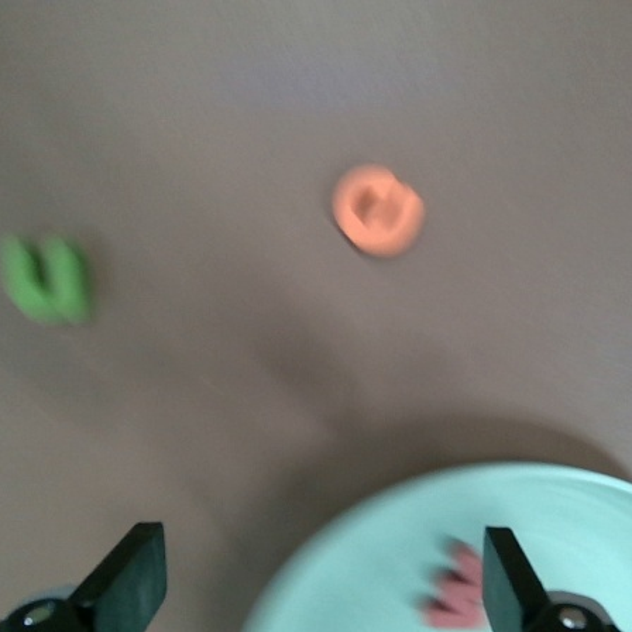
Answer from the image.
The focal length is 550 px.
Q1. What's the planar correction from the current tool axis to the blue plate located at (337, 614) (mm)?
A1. 1 right, then 55 down

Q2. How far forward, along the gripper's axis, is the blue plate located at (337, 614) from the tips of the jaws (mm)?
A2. 47

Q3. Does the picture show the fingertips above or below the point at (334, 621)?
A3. Above.

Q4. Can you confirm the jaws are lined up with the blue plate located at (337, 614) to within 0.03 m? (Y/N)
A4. N.

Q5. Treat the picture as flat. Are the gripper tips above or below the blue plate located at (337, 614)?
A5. Above.

